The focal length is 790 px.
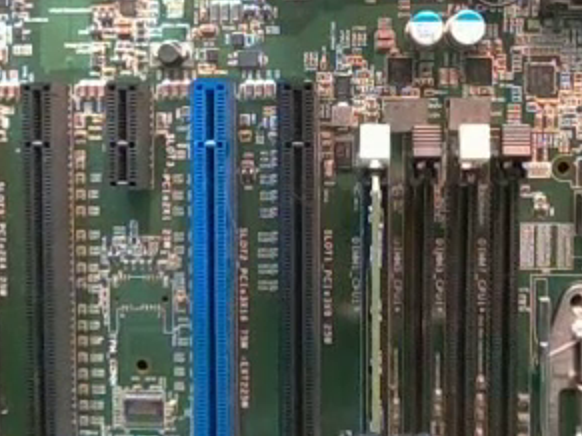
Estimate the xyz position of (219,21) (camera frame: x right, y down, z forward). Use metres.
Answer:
(-0.018, -0.049, 0.192)

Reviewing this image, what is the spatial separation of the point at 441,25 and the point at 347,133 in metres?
0.035

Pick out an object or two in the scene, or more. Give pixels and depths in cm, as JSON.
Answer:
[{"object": "motherboard", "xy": [313, 21], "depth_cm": 19.0}]

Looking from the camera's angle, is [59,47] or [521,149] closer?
[521,149]

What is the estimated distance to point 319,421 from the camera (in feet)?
0.641

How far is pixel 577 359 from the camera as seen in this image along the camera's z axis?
0.620 feet

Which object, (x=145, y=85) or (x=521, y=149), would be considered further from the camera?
(x=145, y=85)

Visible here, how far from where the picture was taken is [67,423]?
0.670 ft

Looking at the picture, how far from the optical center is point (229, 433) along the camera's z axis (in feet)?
0.643

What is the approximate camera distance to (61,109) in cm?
19.4

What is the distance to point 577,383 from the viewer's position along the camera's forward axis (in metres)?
0.189

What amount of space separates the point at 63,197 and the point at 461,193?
97 mm

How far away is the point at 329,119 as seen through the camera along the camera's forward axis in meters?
0.192

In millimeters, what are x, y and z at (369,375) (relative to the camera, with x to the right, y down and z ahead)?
(19, 38, 194)

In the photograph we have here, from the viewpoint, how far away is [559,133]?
0.186 metres

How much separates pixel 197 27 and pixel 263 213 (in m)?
0.049

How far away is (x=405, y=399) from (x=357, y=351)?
17 millimetres
